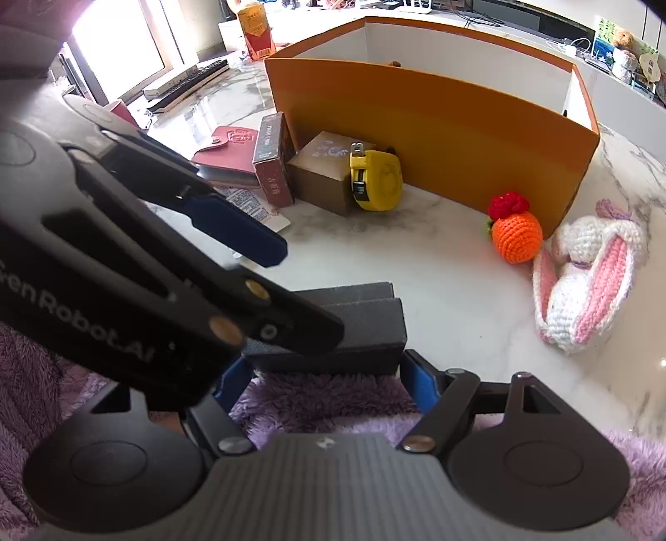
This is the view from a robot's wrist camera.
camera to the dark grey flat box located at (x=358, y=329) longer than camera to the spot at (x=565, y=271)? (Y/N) N
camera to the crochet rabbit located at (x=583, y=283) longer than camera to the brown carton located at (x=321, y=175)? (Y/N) N
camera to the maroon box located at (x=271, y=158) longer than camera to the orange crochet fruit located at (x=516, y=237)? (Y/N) Y
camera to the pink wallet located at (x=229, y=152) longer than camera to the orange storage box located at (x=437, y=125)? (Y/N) Y
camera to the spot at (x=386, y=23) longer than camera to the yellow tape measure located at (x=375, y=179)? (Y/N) Y
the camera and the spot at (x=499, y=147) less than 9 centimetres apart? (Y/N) N
